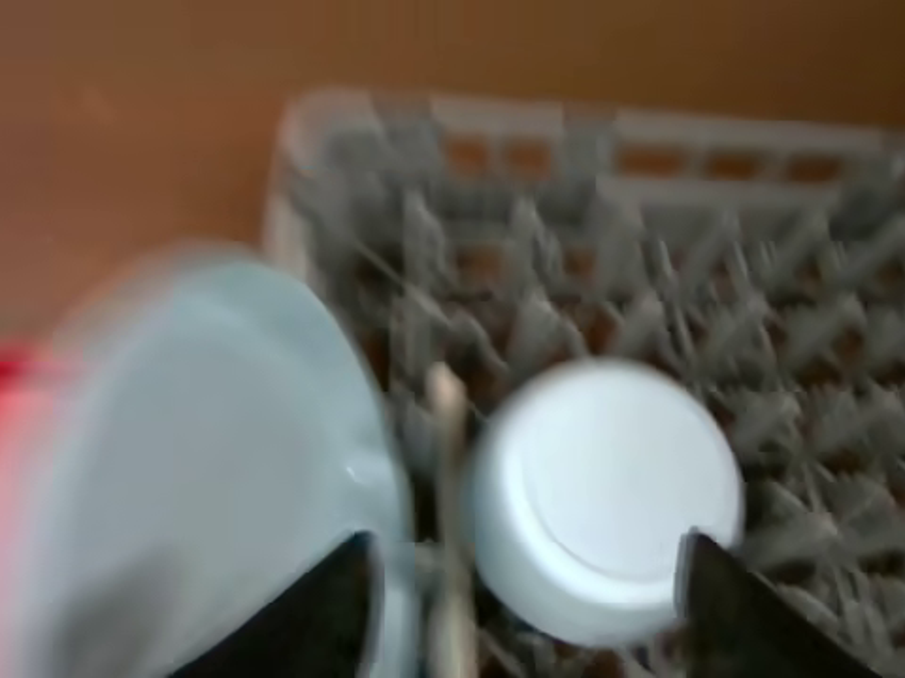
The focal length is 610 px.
the upturned light blue cup lateral offset from the fingertips (centimeters; positive means right)	2.7
approach-axis distance from the gripper tips to the upturned light blue cup (centimeters)	11.2
